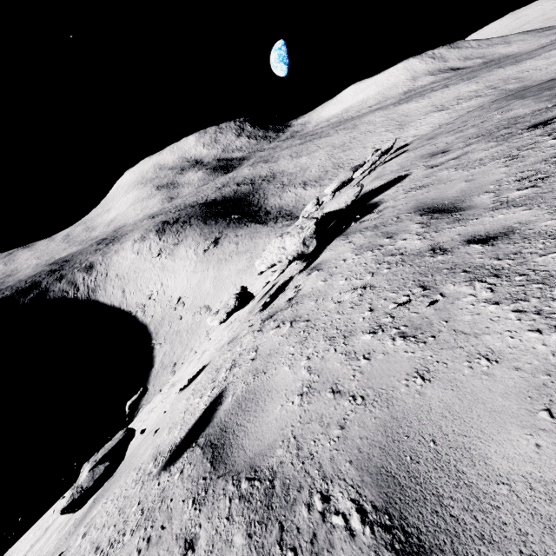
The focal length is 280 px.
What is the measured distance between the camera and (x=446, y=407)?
152 cm

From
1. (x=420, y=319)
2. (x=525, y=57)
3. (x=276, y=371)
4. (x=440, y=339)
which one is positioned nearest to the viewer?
(x=440, y=339)

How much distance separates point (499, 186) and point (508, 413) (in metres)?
3.37

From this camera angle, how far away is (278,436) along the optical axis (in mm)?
1922

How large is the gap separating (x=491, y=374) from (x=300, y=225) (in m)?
4.28

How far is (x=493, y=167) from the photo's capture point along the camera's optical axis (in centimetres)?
426

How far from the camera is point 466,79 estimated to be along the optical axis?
2918 inches

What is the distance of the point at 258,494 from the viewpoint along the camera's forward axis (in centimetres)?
163

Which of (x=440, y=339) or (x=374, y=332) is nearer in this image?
(x=440, y=339)

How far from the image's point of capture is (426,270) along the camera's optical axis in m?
2.77

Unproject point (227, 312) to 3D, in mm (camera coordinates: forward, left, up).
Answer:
(4926, 900, -608)

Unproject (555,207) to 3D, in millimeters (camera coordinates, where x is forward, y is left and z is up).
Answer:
(2590, -2586, 660)

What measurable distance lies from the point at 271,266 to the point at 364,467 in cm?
512

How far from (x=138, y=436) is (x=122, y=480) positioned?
189cm

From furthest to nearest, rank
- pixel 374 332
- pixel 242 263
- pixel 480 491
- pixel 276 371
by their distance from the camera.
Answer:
1. pixel 242 263
2. pixel 276 371
3. pixel 374 332
4. pixel 480 491

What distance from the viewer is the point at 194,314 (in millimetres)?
47156

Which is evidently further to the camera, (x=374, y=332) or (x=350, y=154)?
(x=350, y=154)

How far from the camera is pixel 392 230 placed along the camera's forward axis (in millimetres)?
4145

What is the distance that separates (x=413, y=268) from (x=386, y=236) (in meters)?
1.25

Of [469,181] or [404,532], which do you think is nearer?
[404,532]

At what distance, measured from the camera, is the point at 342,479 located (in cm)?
147

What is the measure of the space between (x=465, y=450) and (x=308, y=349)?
1445mm

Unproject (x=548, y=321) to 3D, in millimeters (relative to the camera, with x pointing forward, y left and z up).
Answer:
(1648, -1605, -260)
